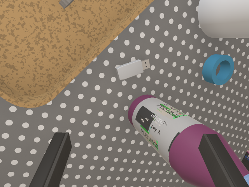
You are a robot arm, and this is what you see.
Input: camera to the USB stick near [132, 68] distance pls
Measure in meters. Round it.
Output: 0.22 meters.
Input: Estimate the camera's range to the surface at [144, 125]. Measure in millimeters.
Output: About 206 millimeters.
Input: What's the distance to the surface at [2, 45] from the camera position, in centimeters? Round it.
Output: Roughly 17 centimeters from the viewpoint.
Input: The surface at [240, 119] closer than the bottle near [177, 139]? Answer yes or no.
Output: No.
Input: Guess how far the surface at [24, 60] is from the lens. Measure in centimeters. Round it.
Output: I'd say 18 centimeters.
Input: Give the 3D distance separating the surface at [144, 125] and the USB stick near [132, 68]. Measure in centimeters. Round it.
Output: About 7 centimeters, straight-line.
